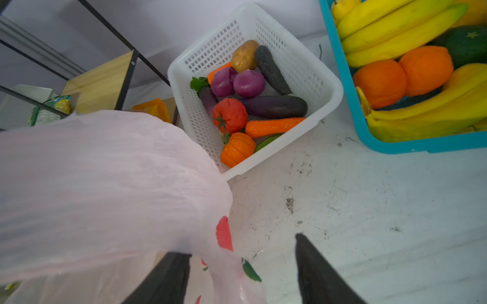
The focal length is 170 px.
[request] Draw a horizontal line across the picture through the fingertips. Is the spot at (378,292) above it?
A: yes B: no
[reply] B: no
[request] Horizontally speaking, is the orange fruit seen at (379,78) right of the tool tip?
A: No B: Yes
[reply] B: Yes
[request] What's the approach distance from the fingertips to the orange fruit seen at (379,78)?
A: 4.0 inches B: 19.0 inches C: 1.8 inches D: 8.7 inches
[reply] D: 8.7 inches
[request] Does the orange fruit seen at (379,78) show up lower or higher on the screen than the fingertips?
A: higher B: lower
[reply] A: higher
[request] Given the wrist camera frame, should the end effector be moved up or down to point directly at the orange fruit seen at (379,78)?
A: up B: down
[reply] A: up
